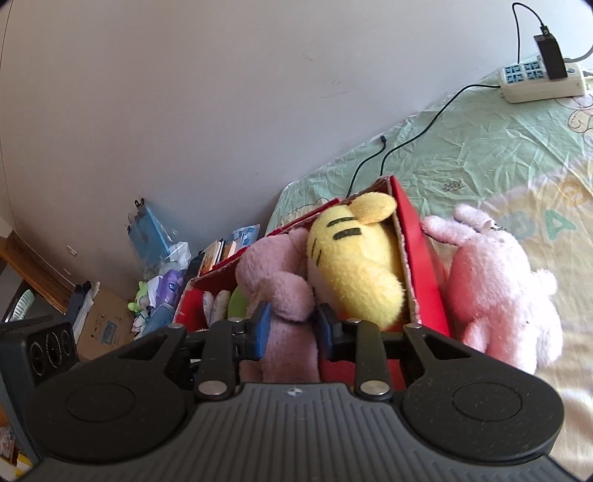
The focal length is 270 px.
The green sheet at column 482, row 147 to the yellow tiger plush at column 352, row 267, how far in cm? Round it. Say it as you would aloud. thirty-three centimetres
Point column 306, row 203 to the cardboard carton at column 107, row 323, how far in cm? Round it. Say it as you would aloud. one hundred nine centimetres
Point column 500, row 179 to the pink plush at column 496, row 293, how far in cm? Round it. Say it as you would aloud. nineteen centimetres
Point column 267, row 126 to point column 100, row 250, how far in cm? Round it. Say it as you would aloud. one hundred twenty centimetres
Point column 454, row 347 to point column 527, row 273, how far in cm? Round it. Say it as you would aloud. fifteen centimetres
